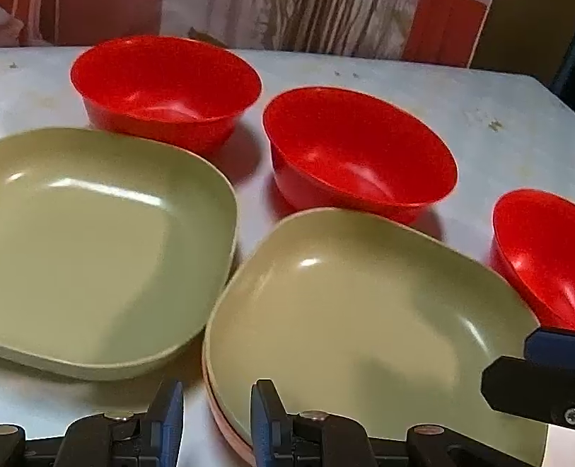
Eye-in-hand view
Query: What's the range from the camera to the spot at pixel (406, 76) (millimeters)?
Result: 527 mm.
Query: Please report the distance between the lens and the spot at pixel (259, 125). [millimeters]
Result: Estimated at 379 mm.
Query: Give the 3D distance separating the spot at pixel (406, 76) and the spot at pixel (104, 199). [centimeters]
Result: Looks like 36.7 cm.
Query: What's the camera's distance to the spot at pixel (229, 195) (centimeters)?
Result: Depth: 26.6 cm.
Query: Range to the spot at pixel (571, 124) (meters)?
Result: The camera is 0.561 m from the spot at pixel (571, 124).
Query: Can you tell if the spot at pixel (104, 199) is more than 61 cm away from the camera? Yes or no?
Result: no
